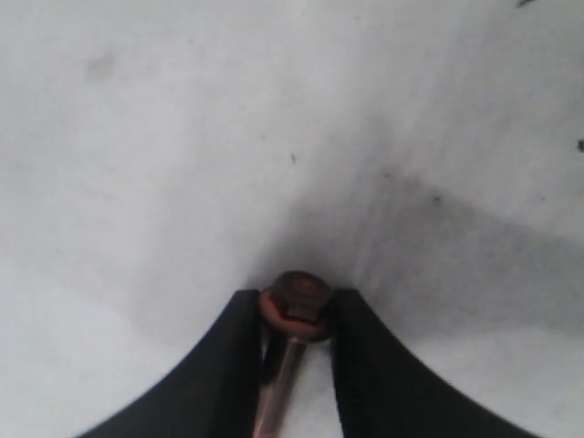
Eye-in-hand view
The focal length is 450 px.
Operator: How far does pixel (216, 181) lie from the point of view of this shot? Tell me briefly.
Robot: The depth of pixel (216, 181) is 4.5 in.
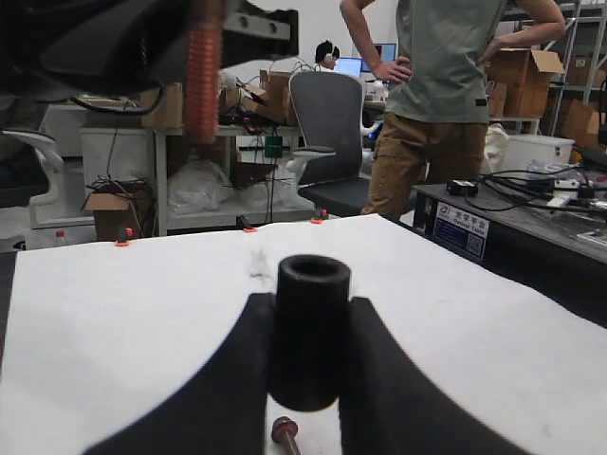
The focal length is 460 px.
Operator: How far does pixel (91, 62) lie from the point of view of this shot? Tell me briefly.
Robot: The depth of pixel (91, 62) is 5.9 in.
